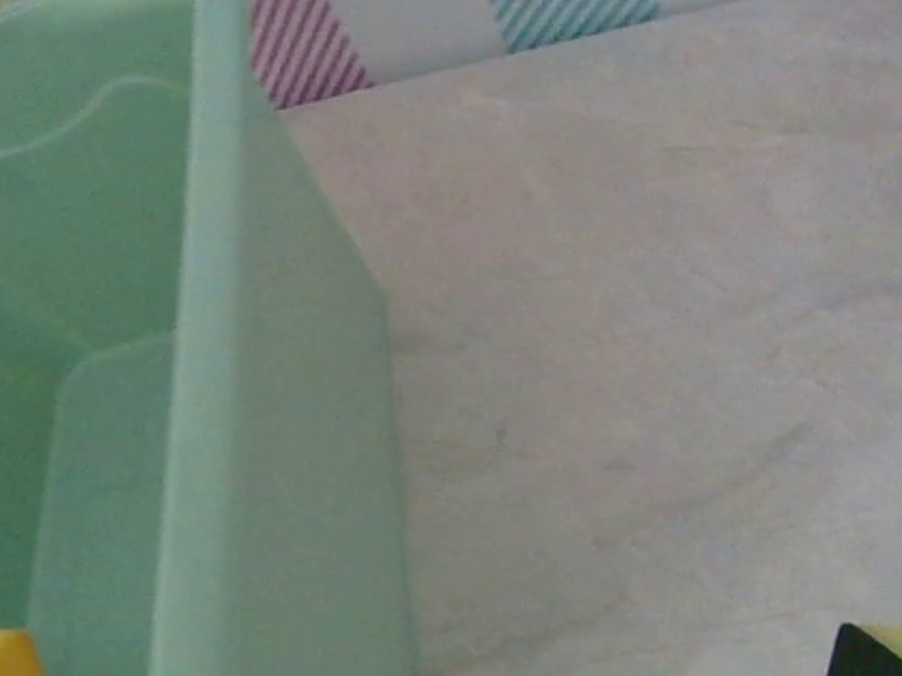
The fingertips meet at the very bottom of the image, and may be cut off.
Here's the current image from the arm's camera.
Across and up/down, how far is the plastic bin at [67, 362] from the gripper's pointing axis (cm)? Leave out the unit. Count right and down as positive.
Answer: (-21, 14)
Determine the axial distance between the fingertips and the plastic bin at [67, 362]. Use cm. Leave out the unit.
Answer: 36
